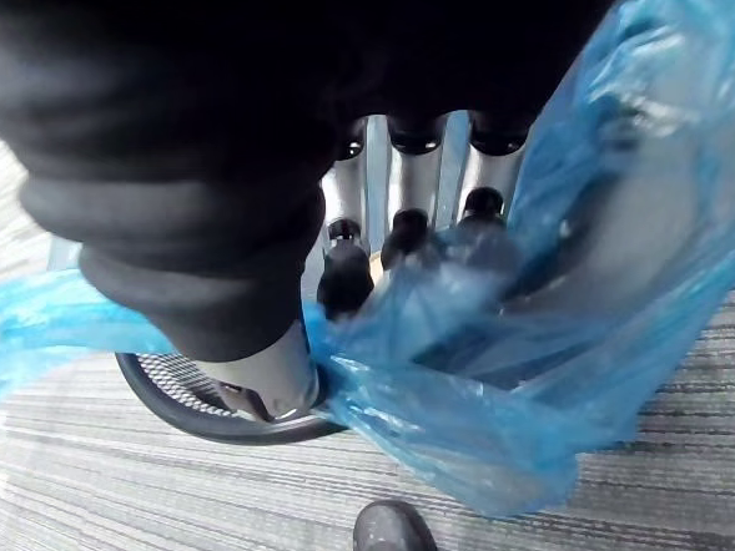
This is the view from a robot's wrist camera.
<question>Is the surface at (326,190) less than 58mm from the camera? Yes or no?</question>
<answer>no</answer>
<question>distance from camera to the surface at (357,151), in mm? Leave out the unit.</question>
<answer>119</answer>
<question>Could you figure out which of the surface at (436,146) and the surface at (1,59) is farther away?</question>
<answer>surface at (436,146)</answer>
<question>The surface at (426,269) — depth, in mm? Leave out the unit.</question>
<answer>142</answer>
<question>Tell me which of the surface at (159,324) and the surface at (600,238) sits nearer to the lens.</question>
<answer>surface at (159,324)</answer>
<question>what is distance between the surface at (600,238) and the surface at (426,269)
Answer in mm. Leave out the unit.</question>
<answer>158</answer>
